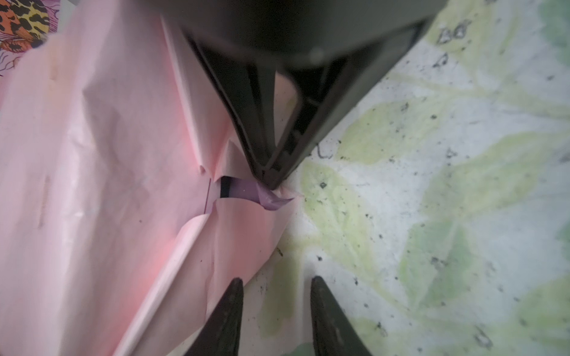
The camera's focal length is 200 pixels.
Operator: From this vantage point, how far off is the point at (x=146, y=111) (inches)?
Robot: 2.9 inches.
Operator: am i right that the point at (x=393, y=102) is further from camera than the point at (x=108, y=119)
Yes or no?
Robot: Yes.
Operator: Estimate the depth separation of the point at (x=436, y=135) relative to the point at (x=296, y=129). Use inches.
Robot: 1.1 inches.
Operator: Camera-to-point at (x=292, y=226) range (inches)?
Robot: 4.6 inches.
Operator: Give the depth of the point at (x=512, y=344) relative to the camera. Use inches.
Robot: 3.0 inches.
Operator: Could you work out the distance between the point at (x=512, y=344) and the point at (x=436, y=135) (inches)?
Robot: 2.9 inches.
